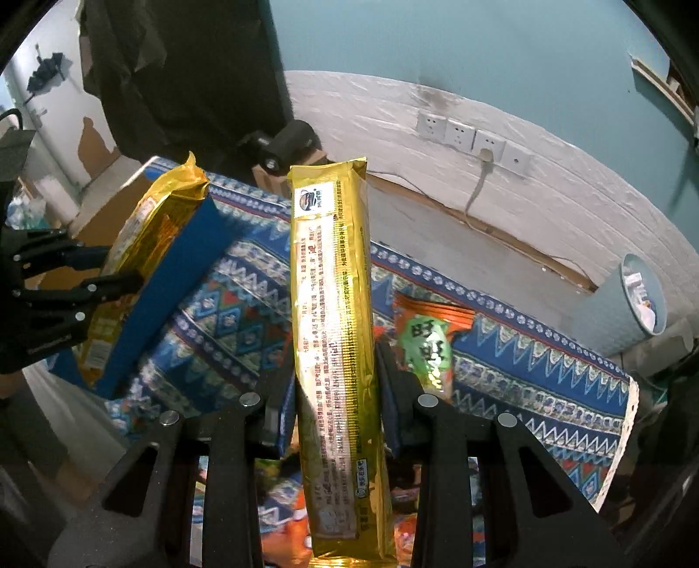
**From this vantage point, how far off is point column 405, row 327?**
247 millimetres

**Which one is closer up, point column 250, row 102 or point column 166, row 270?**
Point column 166, row 270

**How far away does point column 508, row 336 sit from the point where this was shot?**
255 millimetres

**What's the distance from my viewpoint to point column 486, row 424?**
65 millimetres

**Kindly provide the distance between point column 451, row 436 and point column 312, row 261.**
79 millimetres

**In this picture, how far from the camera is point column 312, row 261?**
106 millimetres

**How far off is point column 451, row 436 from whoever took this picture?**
58 millimetres

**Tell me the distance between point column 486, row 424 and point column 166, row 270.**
350 millimetres

